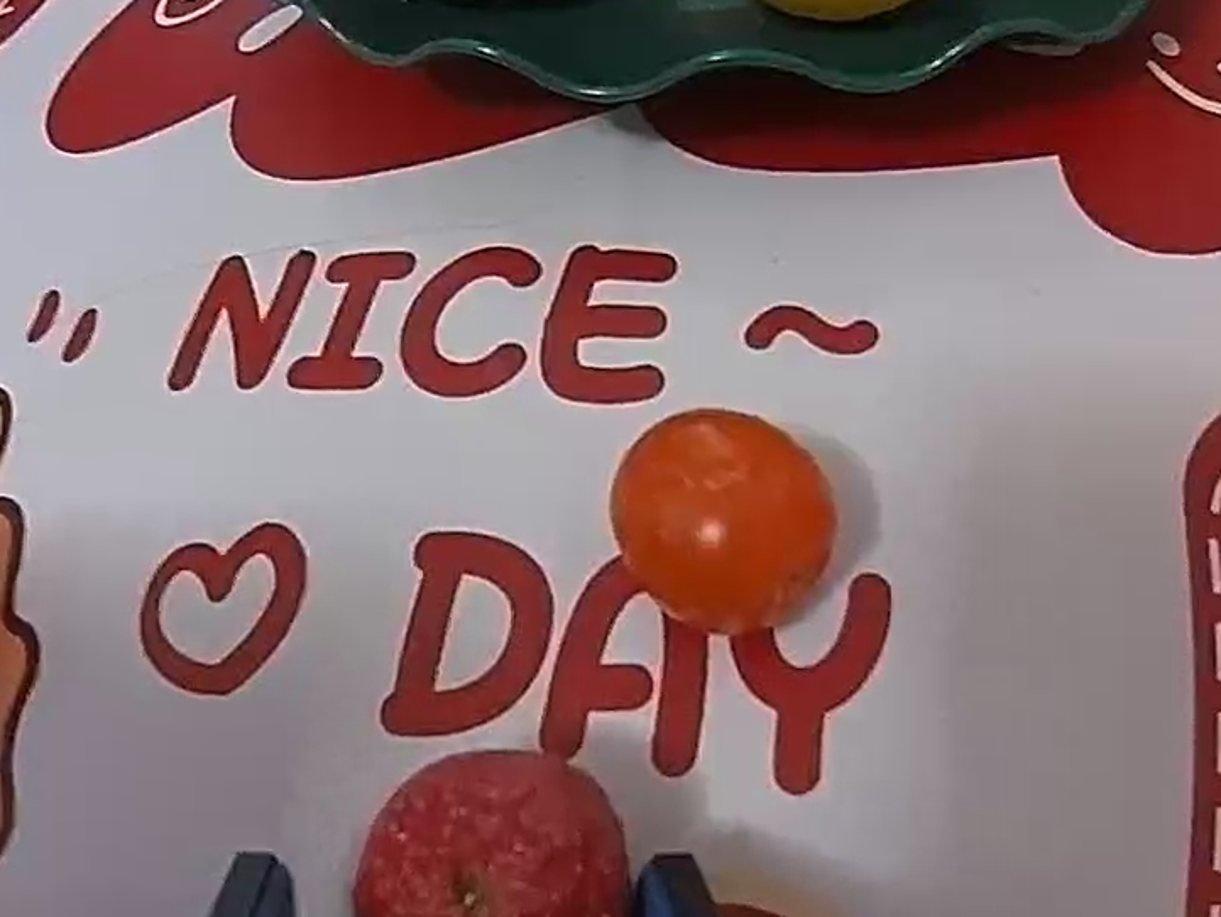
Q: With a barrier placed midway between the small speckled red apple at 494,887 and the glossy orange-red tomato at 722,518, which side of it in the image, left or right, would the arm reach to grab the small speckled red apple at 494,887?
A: left
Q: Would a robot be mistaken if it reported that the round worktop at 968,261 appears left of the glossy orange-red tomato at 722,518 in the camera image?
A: yes
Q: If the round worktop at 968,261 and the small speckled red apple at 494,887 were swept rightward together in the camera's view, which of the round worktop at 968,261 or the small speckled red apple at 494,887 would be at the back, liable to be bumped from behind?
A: the small speckled red apple
